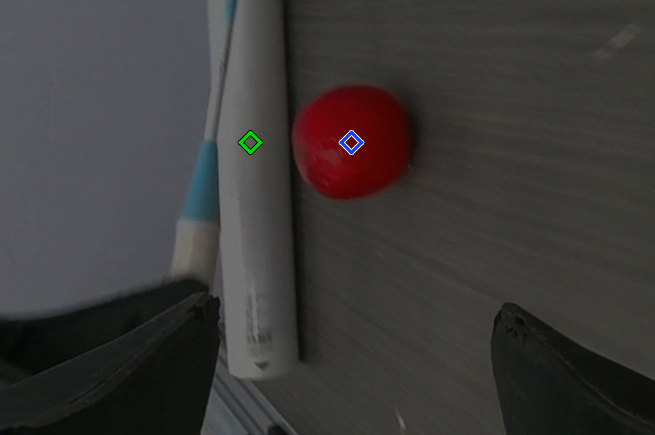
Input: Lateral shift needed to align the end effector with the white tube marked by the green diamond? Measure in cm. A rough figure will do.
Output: Left: 9cm.
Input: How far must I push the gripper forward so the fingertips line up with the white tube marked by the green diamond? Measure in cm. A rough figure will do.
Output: 30cm.
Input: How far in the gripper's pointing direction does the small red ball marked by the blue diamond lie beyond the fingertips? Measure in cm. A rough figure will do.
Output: 19cm.
